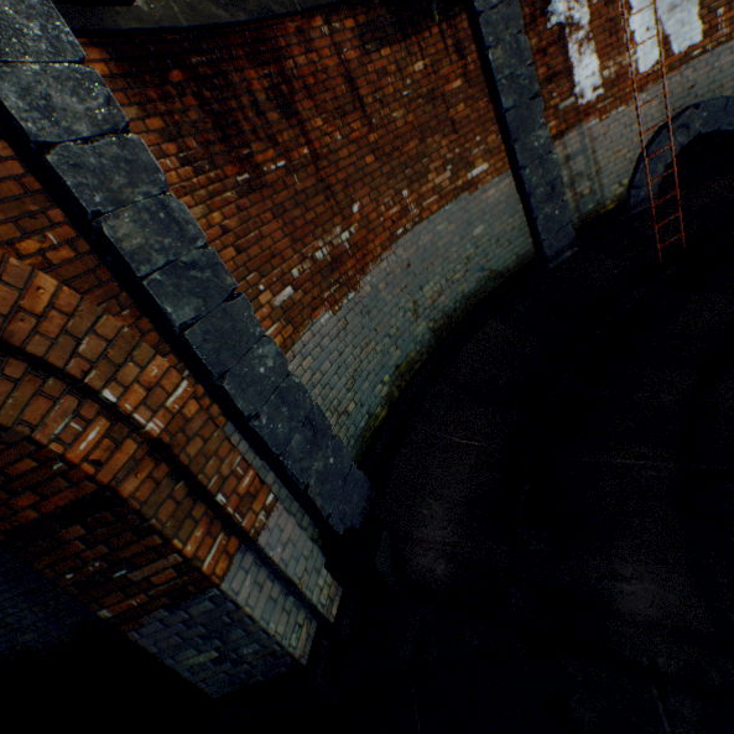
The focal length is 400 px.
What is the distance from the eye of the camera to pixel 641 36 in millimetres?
5720

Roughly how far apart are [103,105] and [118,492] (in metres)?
2.28

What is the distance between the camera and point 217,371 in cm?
271

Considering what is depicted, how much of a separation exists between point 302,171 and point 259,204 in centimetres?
74

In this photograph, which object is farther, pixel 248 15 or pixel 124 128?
pixel 248 15

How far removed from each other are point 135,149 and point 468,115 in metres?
4.54

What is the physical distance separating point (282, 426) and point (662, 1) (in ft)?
25.8

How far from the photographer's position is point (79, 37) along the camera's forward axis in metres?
2.51

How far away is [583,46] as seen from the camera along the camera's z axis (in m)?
5.65

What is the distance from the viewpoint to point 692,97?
6.11m

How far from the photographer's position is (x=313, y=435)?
342 centimetres

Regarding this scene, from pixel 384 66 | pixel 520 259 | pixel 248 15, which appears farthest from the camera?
pixel 520 259

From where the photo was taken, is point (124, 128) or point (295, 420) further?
point (295, 420)

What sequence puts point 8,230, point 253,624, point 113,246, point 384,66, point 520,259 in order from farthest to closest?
point 520,259 → point 384,66 → point 253,624 → point 113,246 → point 8,230

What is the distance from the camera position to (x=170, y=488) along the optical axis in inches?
96.6

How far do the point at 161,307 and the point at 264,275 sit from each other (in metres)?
1.21

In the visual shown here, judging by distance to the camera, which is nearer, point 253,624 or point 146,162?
point 146,162

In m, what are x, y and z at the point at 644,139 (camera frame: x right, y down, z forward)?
(4.46, -3.67, 6.33)

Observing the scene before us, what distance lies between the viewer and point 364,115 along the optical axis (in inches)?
178

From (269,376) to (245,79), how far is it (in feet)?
8.91

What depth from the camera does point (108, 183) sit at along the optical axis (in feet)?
7.59

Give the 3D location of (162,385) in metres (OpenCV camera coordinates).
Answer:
(-1.22, 0.11, 2.38)

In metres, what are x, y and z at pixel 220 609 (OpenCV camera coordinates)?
(-0.99, 1.64, 2.70)
